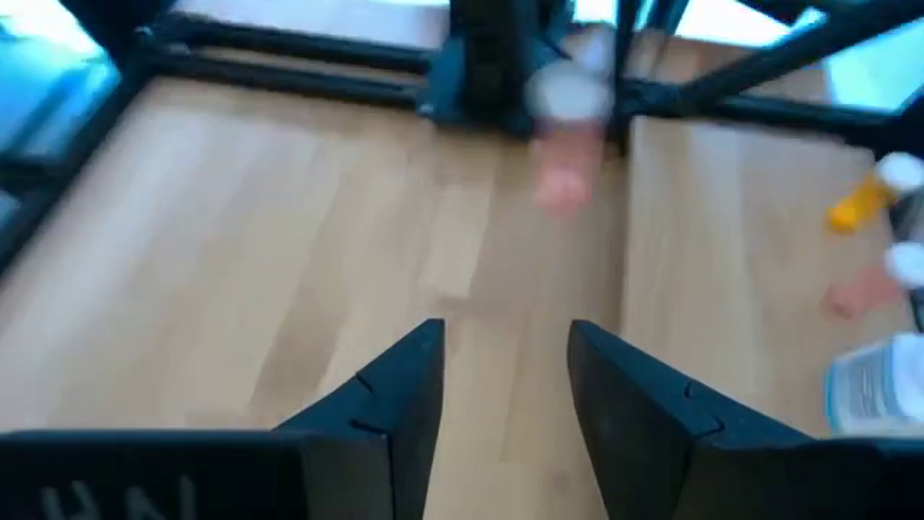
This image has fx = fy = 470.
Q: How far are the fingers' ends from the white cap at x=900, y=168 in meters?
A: 0.358 m.
